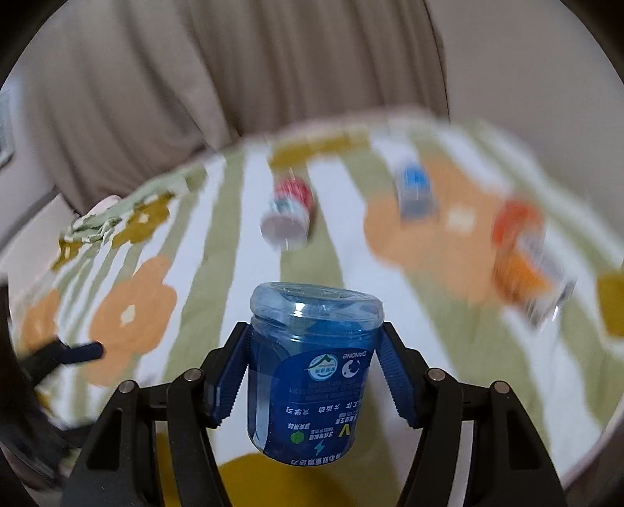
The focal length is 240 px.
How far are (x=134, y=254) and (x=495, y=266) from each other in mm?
679

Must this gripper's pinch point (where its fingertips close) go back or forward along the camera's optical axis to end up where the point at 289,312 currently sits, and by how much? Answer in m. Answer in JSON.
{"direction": "back", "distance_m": 0.040}

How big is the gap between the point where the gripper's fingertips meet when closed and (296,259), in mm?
174

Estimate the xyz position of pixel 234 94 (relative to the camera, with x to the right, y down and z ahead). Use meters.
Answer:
(-0.341, -0.728, 0.800)

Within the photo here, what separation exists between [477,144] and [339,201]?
35.0cm

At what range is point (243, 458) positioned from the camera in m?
0.139

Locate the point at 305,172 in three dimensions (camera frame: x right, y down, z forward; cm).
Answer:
(-1.7, -17.8, 44.8)

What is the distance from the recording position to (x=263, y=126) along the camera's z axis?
3.031 ft

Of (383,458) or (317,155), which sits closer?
(383,458)

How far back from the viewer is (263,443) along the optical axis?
8.5 centimetres

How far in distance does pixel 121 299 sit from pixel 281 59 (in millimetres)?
1002

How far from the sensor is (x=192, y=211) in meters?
0.502

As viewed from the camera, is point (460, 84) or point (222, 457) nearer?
point (222, 457)

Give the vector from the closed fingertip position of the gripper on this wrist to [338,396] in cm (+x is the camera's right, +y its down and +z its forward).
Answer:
(0.9, 1.8, -4.3)

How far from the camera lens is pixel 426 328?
0.196 meters

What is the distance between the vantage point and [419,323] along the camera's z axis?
20.3 centimetres

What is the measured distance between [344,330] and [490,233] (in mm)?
272

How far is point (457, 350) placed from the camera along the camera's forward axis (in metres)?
0.173

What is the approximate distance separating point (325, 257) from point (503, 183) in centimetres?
34.4

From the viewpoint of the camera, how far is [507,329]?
0.541ft

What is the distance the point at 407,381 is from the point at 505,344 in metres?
0.169

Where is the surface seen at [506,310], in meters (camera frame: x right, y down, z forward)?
(0.191, 0.047, 0.178)

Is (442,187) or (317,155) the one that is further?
(317,155)

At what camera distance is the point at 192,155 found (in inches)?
32.52

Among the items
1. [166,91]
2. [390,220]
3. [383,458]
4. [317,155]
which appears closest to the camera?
[383,458]

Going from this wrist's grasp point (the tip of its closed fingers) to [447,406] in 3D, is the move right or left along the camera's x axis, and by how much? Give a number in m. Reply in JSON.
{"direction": "right", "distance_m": 0.040}

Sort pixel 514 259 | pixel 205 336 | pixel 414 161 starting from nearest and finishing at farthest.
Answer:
pixel 514 259
pixel 205 336
pixel 414 161
